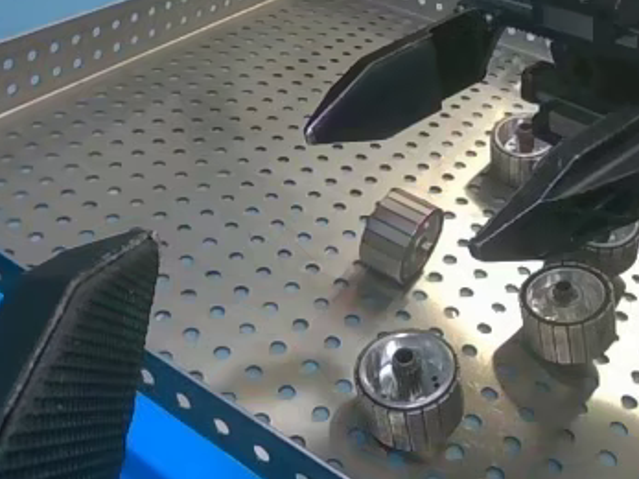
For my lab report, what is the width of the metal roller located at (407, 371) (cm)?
about 3.4 centimetres
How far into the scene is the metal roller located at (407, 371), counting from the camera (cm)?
about 23.9 centimetres
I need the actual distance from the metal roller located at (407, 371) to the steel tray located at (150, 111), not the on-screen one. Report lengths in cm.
about 23.1 centimetres
